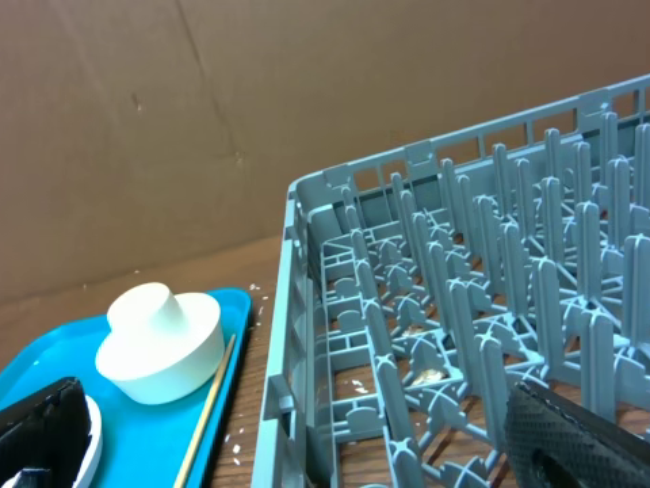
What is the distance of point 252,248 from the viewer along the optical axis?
0.63m

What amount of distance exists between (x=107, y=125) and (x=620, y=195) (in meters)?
0.58

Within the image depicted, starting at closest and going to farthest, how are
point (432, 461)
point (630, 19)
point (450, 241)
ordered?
point (432, 461), point (450, 241), point (630, 19)

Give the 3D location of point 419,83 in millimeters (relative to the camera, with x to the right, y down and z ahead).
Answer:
(116, -200, 553)

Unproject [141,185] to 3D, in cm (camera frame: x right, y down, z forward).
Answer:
(-26.5, -8.5, 61.5)

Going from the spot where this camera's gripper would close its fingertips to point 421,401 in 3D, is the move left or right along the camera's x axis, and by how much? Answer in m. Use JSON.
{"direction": "right", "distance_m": 0.070}

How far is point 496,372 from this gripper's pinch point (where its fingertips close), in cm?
18.1

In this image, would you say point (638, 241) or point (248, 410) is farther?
point (248, 410)

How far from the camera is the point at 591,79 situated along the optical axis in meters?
0.55

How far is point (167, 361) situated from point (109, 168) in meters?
0.37

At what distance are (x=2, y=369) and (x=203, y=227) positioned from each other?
1.033 feet

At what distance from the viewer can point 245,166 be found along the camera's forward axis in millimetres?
603

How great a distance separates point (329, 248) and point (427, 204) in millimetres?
125

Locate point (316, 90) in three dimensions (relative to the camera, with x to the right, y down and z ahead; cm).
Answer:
(-1.2, -19.5, 55.7)

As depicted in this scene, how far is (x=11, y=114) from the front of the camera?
568mm

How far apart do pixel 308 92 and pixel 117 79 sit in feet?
0.81

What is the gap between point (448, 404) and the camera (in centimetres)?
28.0

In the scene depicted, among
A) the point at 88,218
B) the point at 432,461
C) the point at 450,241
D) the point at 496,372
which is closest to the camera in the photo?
the point at 496,372

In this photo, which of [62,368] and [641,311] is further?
[62,368]

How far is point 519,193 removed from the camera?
0.43 m

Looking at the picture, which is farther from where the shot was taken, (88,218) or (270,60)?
(88,218)

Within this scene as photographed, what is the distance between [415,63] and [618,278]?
1.100ft

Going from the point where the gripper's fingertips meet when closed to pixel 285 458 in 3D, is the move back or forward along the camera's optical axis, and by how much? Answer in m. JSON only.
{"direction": "forward", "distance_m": 0.099}

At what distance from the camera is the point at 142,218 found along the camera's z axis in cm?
64.0

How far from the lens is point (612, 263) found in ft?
1.15

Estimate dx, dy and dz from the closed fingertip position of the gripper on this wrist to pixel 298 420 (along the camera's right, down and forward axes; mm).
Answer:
(-7, 55, 127)

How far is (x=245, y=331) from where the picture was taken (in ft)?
1.46
